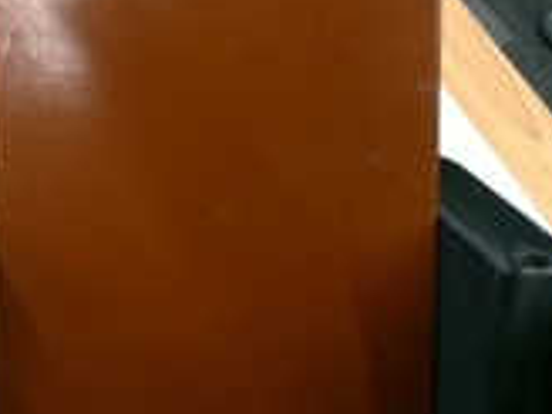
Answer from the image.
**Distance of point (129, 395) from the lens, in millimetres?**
Approximately 81 millimetres.

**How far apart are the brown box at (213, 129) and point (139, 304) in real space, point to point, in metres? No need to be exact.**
Approximately 0.02 metres.

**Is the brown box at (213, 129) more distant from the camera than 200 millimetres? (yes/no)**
No.

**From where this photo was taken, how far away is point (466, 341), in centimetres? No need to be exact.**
Approximately 8 centimetres.

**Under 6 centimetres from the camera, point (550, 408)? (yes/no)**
No.

